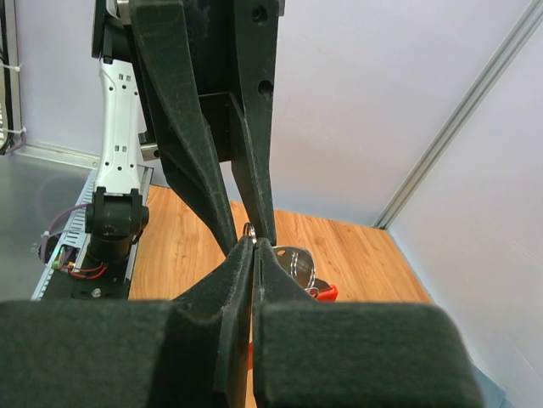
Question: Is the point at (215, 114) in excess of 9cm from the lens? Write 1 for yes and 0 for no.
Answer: 1

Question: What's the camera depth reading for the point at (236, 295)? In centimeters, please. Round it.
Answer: 8cm

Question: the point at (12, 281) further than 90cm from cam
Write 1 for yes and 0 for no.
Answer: 0

